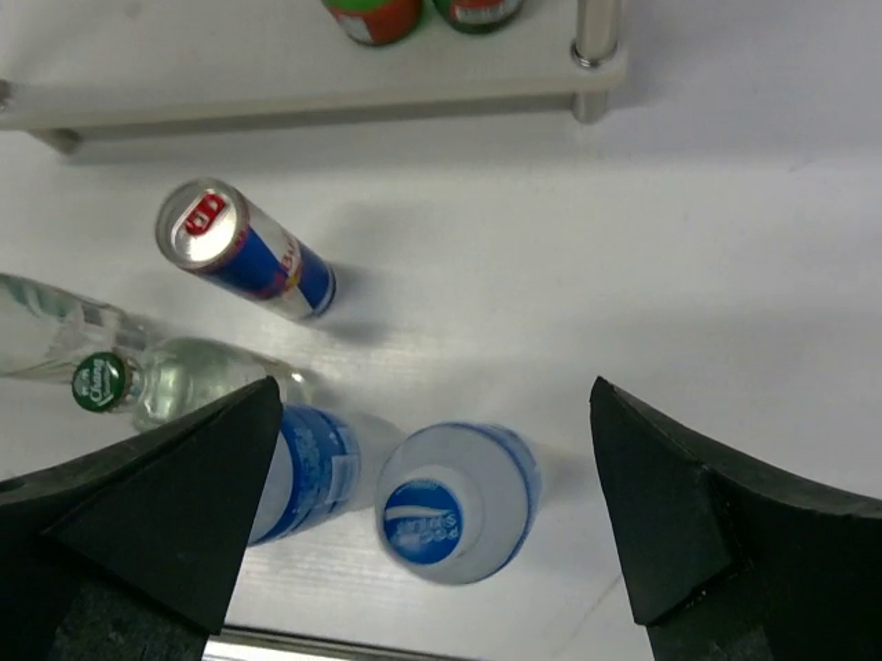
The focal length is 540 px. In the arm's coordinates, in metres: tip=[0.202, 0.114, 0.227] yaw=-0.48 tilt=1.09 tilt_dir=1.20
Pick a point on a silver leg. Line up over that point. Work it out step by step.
Silver leg: at (598, 48)
Spot straight below the gripper: (516, 422)
Error right in the image: about 0.061 m
Error up in the image: about 0.220 m
Image right, in the arm's axes = (cos(yaw), sin(yaw)) = (cos(-0.48), sin(-0.48)) = (0.887, -0.462)
Image up, in the arm's axes = (-sin(yaw), cos(yaw)) = (0.462, 0.887)
Move = error right * image right + error up * image up = 0.061 * (0.887, -0.462) + 0.220 * (0.462, 0.887) = (0.156, 0.167) m
Target = tip + move = (0.202, 0.114) + (0.156, 0.167) = (0.358, 0.281) m
Length of the move = sqrt(0.156^2 + 0.167^2) = 0.229 m
Already lined up (within 0.02 m)? 0.229 >= 0.02, so no
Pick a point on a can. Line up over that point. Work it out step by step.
Can: at (215, 234)
Spot straight below the gripper: (516, 422)
Error right in the image: about -0.142 m
Error up in the image: about 0.093 m
Image right, in the arm's axes = (cos(yaw), sin(yaw)) = (cos(-0.48), sin(-0.48)) = (0.887, -0.462)
Image up, in the arm's axes = (-sin(yaw), cos(yaw)) = (0.462, 0.887)
Move = error right * image right + error up * image up = -0.142 * (0.887, -0.462) + 0.093 * (0.462, 0.887) = (-0.083, 0.148) m
Target = tip + move = (0.202, 0.114) + (-0.083, 0.148) = (0.119, 0.262) m
Length of the move = sqrt((-0.083)^2 + 0.148^2) = 0.170 m
Already lined up (within 0.02 m)? 0.170 >= 0.02, so no
